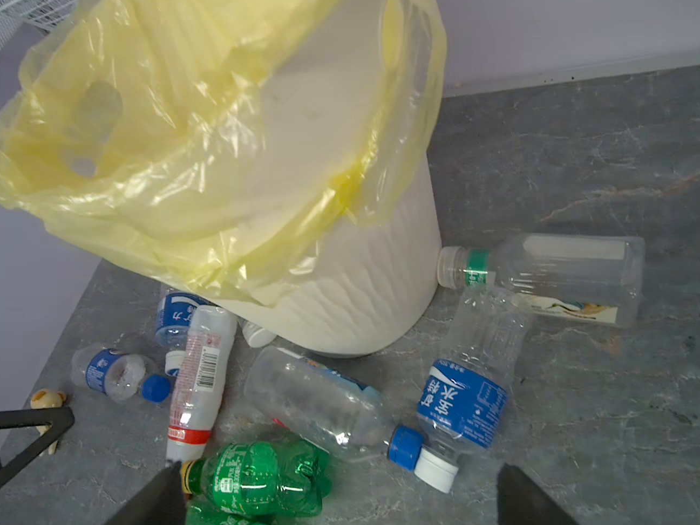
Q1. With 10 inches more along my pointing direction, would I still be short of the long bottle near (x=576, y=274)?
A1. nope

Q2. Which way should the end effector shift to line up with the long bottle near (x=576, y=274), left or right?
A2. right

Q3. How far does the camera sit from the blue label near (x=464, y=401)?
A3. 11.1 inches

Q4. How far ahead of your fingertips is the green-banded bottle near (x=256, y=479), counting only the way the gripper faces?
A4. 6.1 inches

Q5. Test item: indicate whether the green-banded bottle near (x=256, y=479) is located left or right of the gripper.
A5. left

